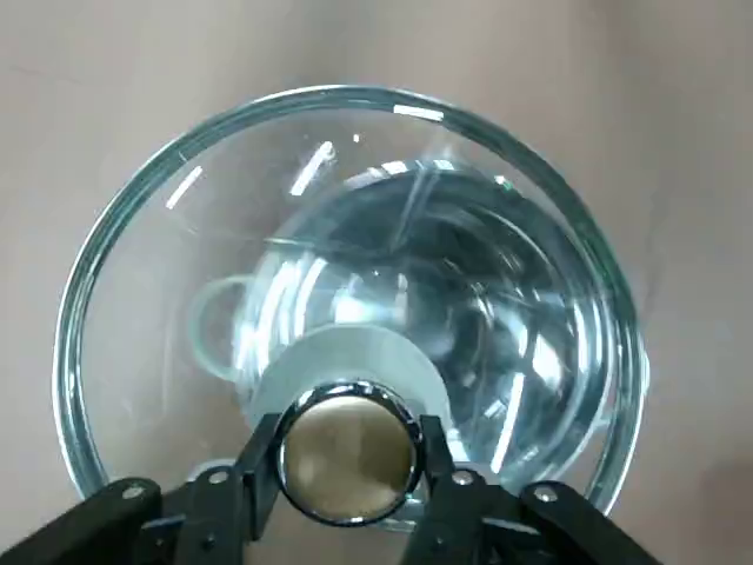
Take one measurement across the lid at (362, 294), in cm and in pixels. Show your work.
True size: about 24.2 cm
Edge pixels: (69, 285), (632, 303)
Apparent size = sqrt((632 - 69)^2 + (303 - 285)^2) = 563 px
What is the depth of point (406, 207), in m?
0.241
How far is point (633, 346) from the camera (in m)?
0.204
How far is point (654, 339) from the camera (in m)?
0.431
